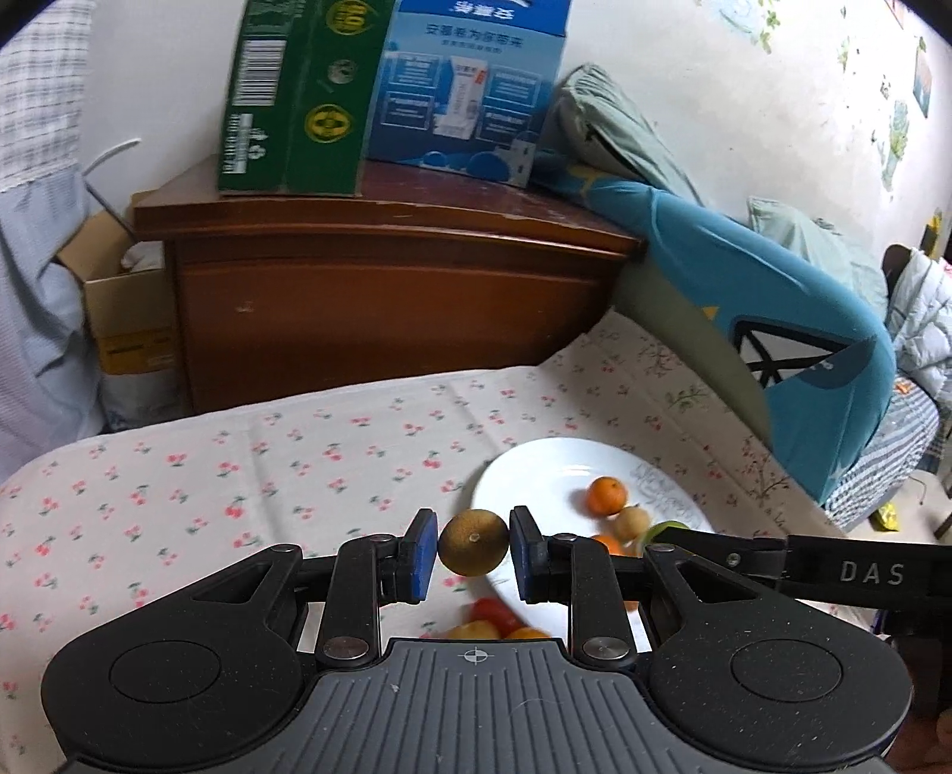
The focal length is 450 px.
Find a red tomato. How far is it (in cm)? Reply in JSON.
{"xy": [487, 608], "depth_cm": 23.8}
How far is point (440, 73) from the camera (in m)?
0.456
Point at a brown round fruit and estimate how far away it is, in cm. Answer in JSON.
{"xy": [474, 541], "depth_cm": 13.8}
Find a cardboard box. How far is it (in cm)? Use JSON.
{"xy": [305, 65], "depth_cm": 22.5}
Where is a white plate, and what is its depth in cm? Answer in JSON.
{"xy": [547, 477], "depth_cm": 34.8}
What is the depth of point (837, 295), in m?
0.261
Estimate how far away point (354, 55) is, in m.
0.232
